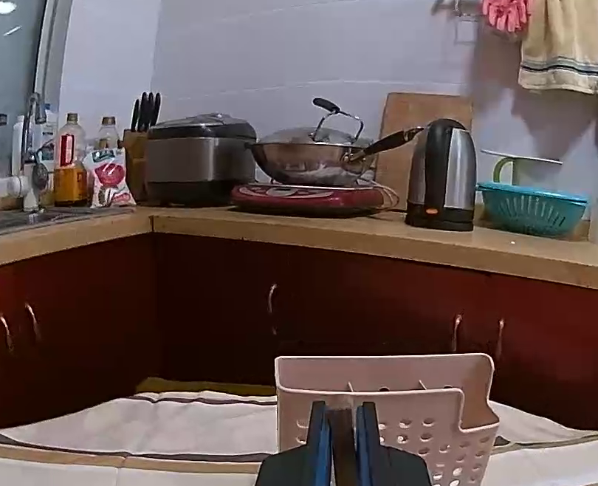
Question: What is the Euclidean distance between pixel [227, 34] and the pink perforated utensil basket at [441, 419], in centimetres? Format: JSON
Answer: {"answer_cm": 155}

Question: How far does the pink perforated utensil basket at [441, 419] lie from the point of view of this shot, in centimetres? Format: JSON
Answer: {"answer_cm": 31}

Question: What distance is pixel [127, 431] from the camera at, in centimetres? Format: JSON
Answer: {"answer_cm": 49}

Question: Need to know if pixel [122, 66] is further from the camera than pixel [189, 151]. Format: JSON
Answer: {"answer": true}

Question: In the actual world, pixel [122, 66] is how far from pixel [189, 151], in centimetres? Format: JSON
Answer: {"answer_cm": 73}

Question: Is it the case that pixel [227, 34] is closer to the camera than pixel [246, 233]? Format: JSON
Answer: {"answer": false}

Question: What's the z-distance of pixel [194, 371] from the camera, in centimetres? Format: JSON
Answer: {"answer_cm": 102}

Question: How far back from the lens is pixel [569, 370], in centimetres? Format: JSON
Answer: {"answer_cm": 66}

